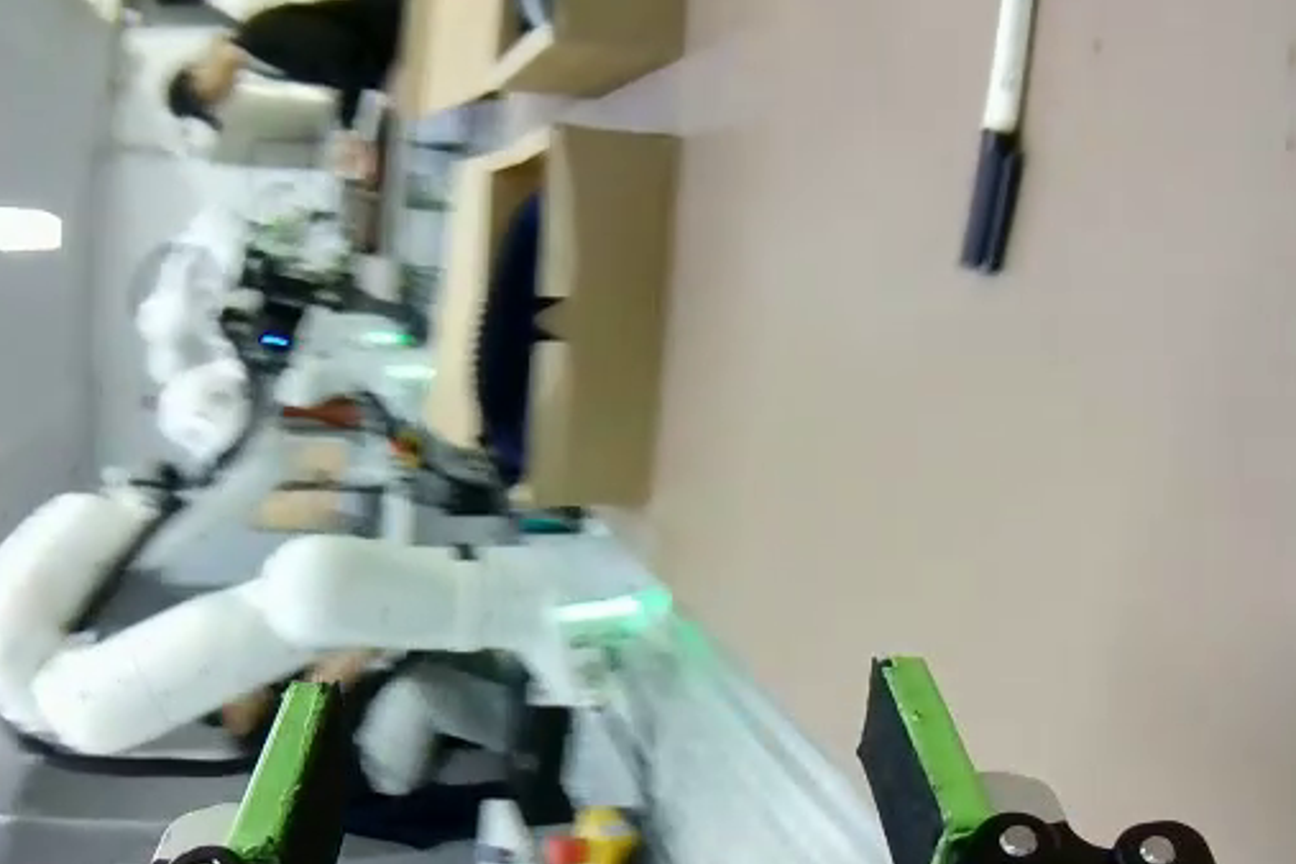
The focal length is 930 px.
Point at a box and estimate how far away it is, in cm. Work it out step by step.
Position in the image: (609, 180)
Edges: (533, 501), (568, 129)
Size in the image = √((568 - 533)² + (501 - 129)²) = 374 px
Actual size ≈ 23.3 cm
Distance from the camera = focal length · actual size / size in the image = 930 · 23.3 / 374 = 57.9 cm
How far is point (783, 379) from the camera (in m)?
0.443
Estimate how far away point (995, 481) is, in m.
0.297
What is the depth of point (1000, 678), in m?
0.289
